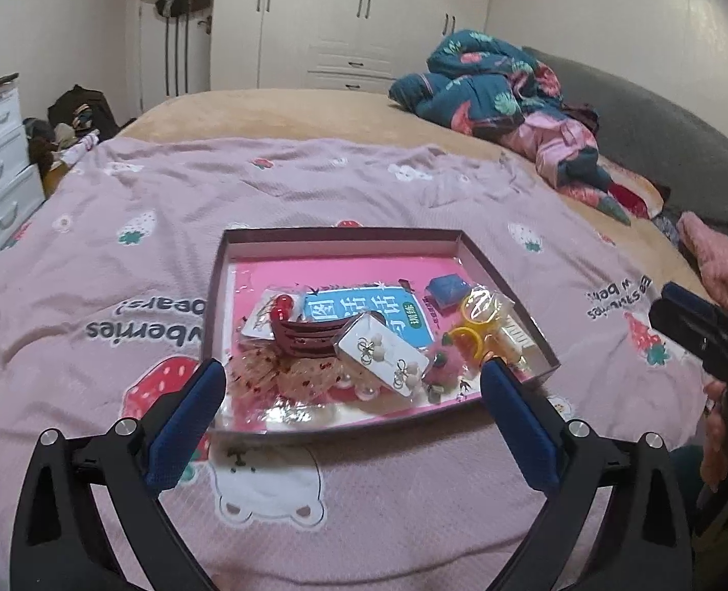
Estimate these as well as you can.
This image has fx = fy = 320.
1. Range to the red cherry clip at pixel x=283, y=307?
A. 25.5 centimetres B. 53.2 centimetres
A.
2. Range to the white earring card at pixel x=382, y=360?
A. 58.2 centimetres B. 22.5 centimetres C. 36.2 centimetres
B.
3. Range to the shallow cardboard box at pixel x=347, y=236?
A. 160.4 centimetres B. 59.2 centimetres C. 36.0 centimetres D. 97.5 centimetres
C.
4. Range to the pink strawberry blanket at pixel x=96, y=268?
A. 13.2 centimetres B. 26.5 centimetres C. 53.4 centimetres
B.
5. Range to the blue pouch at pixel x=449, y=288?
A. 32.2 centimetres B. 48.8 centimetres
A.
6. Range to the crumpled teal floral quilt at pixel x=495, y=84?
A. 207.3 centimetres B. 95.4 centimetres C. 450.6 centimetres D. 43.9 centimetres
B.
